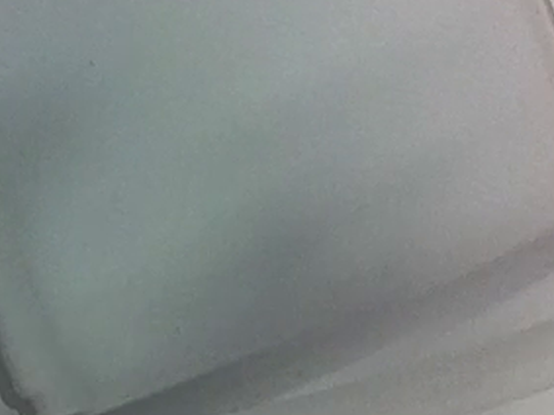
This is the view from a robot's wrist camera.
Along the camera's viewing axis, pixel (53, 55) is 311 millimetres out.
Measured from the camera, the farther of pixel (398, 55) and pixel (77, 20) is pixel (398, 55).
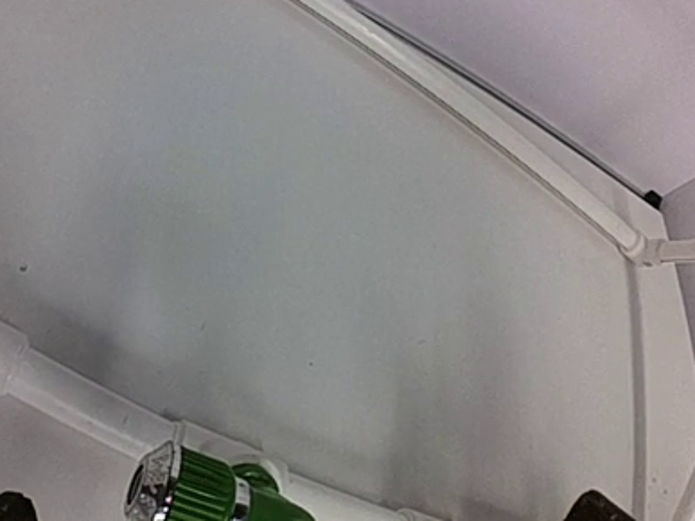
Along the camera's viewing axis, pixel (421, 18) is 634 millimetres out.
Measured from the camera, the farther of pixel (555, 169) and pixel (74, 448) is pixel (555, 169).
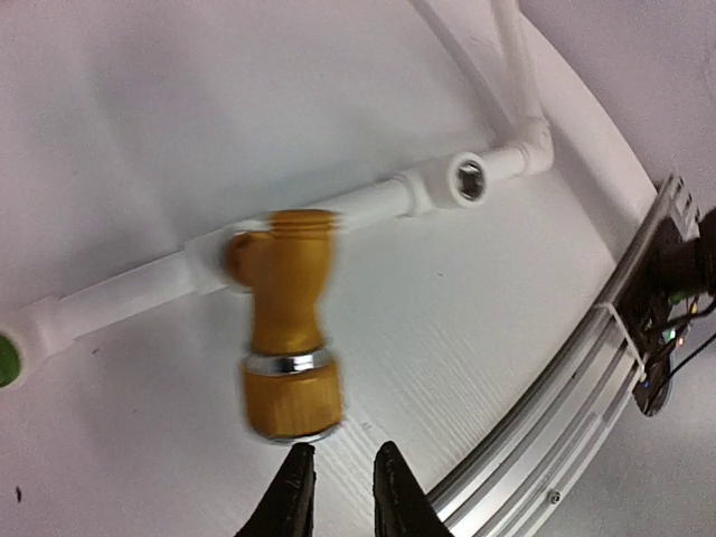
Along the camera's viewing axis, pixel (483, 467) is 236 millimetres out.
Measured from the camera, the farther of pixel (298, 431) and pixel (531, 130) is pixel (531, 130).
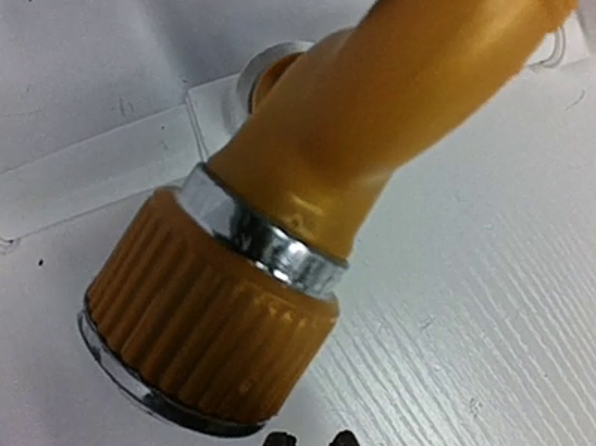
Along the camera's viewing axis, pixel (308, 158) is 68 millimetres out.
Measured from the camera, the farther of pixel (572, 161) and pixel (283, 170) is pixel (572, 161).
